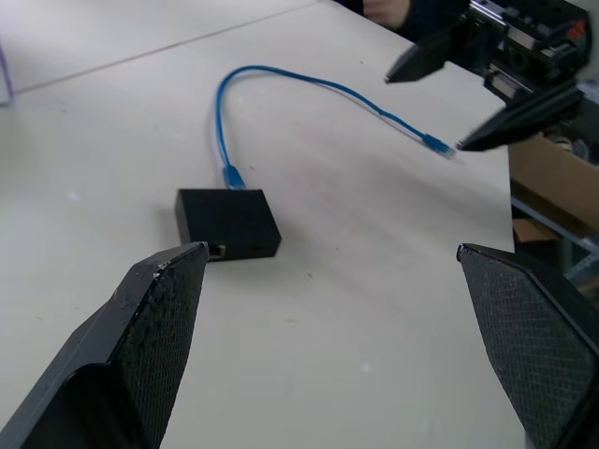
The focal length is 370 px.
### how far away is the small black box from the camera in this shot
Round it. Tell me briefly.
Depth: 21 cm.

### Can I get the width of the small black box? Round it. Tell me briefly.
The small black box: about 5 cm.

